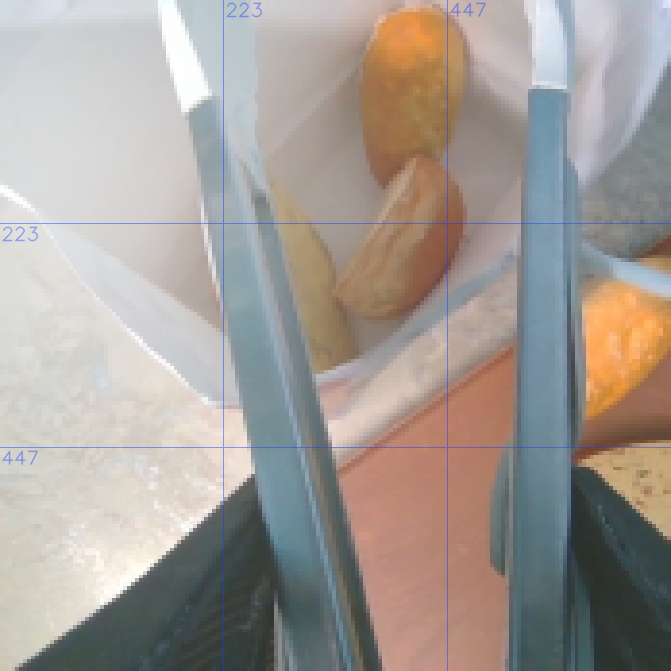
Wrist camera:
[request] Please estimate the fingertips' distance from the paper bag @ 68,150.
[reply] About 175 mm.
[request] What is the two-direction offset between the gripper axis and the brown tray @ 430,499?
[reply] Right: 5 mm, down: 203 mm.
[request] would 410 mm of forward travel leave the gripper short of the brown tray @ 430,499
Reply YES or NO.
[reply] NO.
